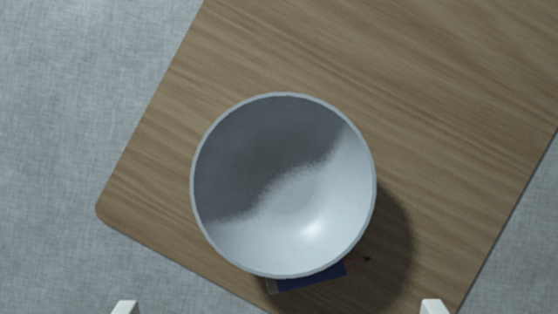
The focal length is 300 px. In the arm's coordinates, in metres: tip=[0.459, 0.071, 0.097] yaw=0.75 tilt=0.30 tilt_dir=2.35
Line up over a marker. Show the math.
Marker: at (319, 276)
Spot straight below the gripper: (281, 221)
Offset right in the image ~ 0.033 m
Offset up in the image ~ -0.046 m
Image right, in the arm's axes = (cos(yaw), sin(yaw)) = (cos(0.75), sin(0.75)) = (0.732, 0.682)
Image up, in the arm's axes = (-sin(yaw), cos(yaw)) = (-0.682, 0.732)
Move = offset right * image right + offset up * image up = 0.033 * (0.732, 0.682) + (-0.046) * (-0.682, 0.732) = (0.056, -0.011) m
Goal = tip + move = (0.459, 0.071) + (0.056, -0.011) = (0.515, 0.060) m
Length of the move = sqrt(0.056**2 + (-0.011)**2) = 0.057 m
Lined up to begin with (within 0.02 m)? 0.057 >= 0.02, so no
